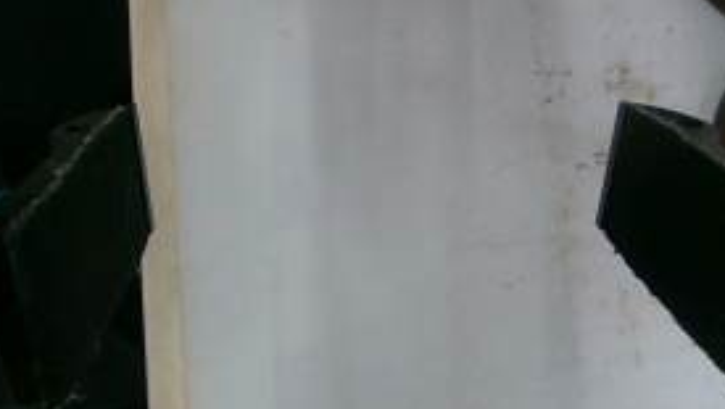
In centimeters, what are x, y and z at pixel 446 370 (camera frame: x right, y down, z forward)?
(3.0, 6.0, 21.4)

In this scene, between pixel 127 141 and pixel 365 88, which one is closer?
pixel 127 141

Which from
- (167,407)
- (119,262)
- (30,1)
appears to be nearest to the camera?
(119,262)

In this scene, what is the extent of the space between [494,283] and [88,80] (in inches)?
11.10

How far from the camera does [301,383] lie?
210 millimetres

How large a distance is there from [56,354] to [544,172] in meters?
0.185

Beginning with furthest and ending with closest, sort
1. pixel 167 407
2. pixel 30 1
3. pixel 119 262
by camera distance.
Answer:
pixel 30 1 → pixel 167 407 → pixel 119 262

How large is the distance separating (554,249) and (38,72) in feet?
1.029

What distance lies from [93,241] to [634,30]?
216 mm

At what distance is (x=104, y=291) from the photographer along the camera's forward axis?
87mm

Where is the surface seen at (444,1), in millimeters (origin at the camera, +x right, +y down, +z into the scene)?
(32, -79, 220)

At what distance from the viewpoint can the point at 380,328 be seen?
0.699 feet

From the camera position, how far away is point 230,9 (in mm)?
214

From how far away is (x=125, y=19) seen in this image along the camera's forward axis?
1.153 feet

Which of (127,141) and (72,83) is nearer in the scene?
(127,141)

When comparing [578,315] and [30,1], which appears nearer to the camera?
[578,315]

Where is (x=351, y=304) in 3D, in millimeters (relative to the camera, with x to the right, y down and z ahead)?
(-4, 36, 213)

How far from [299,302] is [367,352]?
0.101 feet

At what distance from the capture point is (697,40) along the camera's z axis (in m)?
0.227

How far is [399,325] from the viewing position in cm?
21.4

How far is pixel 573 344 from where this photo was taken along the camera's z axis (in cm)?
21.8

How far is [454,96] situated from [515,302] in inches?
3.14

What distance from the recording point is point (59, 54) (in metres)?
0.341
